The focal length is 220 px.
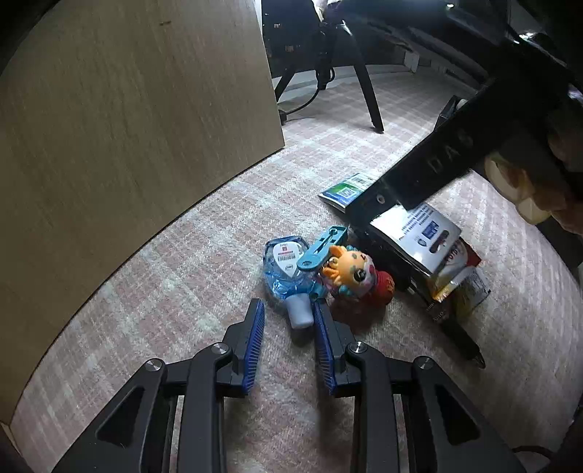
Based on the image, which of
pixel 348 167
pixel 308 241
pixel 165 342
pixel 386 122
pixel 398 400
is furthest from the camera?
pixel 386 122

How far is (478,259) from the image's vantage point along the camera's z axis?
0.355 ft

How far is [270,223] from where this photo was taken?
15.8 centimetres

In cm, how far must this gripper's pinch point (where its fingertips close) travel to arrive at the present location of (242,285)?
3.0

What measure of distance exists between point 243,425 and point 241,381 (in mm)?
51

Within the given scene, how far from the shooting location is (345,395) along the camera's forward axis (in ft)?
0.217

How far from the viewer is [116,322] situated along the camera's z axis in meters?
0.114

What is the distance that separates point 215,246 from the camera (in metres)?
0.147

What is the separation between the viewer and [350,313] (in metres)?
0.121

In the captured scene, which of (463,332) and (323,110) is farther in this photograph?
(323,110)

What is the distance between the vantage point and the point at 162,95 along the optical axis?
10.5 centimetres

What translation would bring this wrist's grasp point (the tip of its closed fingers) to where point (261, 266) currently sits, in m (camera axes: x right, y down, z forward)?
(-0.017, -0.023, 0.009)

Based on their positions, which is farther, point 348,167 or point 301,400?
point 348,167

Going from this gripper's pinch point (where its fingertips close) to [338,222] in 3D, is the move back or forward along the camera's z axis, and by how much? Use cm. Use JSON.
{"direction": "forward", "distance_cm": 2.8}

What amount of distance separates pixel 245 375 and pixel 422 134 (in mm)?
347

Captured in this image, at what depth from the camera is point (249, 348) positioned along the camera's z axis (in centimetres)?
8.1

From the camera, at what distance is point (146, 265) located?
13.8 centimetres

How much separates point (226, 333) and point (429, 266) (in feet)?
0.371

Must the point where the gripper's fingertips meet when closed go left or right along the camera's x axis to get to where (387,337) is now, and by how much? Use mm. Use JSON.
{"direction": "right", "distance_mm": 56}

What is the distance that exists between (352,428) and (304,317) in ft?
0.222

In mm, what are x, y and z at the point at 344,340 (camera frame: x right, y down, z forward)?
(22, 37, 83)

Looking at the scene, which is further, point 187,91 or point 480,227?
point 480,227

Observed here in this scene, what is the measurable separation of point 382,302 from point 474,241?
0.125 meters

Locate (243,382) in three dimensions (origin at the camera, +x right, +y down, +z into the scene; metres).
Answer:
(-0.016, 0.047, 0.067)

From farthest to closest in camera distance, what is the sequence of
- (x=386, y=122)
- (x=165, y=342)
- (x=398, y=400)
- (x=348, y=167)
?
(x=386, y=122) → (x=348, y=167) → (x=165, y=342) → (x=398, y=400)

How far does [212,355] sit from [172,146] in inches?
5.35

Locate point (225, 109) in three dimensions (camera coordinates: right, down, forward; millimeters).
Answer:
(-49, -107, 145)
